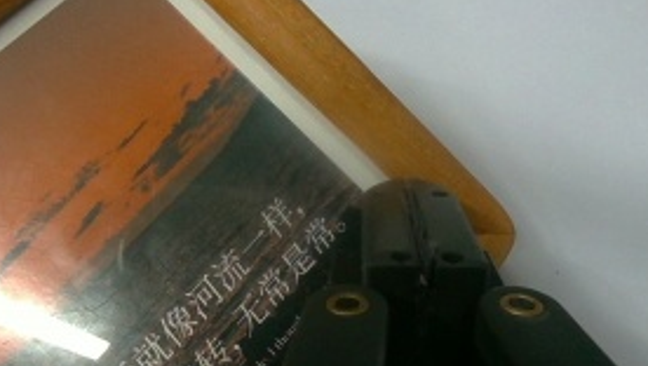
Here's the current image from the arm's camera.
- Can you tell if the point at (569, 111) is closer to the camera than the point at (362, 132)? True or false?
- false
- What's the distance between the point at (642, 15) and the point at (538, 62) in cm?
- approximately 3.7 cm
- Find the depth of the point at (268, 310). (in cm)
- approximately 8.9 cm
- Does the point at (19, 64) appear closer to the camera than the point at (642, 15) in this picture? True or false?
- true
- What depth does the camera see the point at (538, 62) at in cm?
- approximately 15.7 cm
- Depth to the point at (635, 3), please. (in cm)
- approximately 15.9 cm
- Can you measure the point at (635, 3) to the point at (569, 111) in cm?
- approximately 4.8 cm
